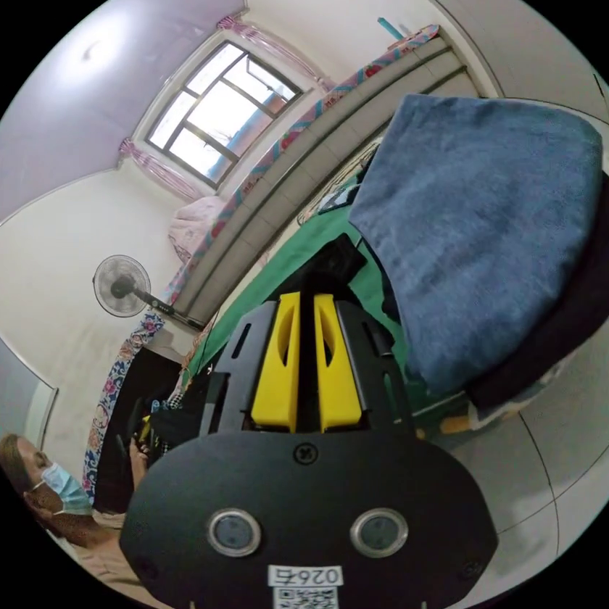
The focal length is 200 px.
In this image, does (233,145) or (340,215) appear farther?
(233,145)

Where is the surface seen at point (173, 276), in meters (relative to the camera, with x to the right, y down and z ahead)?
(-1.948, -0.403, 2.654)

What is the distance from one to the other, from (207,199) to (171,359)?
2.51 metres

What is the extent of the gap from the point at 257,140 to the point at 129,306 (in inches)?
128.67

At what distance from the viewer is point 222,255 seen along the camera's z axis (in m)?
1.86

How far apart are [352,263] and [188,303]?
223.5 centimetres

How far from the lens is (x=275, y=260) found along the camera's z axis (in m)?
1.03

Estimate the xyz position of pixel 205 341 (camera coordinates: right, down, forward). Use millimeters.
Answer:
(-744, 280, 1414)

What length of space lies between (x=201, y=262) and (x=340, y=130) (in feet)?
5.70

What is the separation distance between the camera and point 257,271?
129.1cm

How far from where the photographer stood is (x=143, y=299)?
1.65m

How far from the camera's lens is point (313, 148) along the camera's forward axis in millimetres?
1332

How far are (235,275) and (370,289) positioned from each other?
183.0 cm

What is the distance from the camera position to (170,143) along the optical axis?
2.55 meters

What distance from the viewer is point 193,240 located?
264.2cm

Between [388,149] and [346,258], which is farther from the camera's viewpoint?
[346,258]

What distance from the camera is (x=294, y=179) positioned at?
1497mm

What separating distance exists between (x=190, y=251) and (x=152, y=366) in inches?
68.04

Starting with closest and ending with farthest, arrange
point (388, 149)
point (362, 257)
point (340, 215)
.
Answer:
point (388, 149), point (362, 257), point (340, 215)

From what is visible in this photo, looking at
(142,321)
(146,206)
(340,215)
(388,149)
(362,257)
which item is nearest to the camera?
(388,149)

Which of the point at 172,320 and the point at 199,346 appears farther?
the point at 172,320

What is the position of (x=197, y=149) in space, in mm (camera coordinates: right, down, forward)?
(-1986, -2794, 2773)

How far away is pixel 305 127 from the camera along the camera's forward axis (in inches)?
47.42
